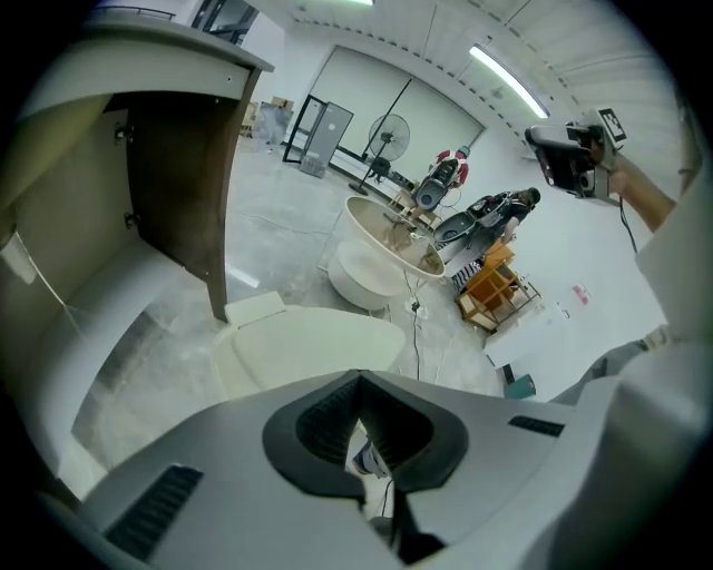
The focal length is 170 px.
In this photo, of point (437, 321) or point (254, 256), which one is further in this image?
point (437, 321)

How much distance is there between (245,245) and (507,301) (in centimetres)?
230.1

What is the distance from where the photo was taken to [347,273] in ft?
2.644

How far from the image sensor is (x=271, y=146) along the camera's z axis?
8.046ft

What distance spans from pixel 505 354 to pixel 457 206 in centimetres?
311.7

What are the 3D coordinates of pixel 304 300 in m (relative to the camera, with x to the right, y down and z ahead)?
(-0.253, 0.061, 0.824)

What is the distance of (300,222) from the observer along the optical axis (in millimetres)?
1252

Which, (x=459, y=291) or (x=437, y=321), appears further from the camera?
(x=459, y=291)

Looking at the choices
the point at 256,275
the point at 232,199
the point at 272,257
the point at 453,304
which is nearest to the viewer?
the point at 256,275

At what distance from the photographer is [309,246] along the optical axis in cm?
110.6

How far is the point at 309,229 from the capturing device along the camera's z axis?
1238mm

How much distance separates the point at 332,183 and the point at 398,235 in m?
2.113

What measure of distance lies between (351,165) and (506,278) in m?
3.503

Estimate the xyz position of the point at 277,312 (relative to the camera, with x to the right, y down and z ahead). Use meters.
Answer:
(-0.140, 0.044, 0.289)

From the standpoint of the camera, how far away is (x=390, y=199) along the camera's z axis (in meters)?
3.467

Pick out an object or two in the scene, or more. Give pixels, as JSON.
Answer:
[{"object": "bin", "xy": [308, 345]}]

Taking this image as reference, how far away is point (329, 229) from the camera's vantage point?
138.5 cm

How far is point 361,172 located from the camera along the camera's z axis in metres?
3.211
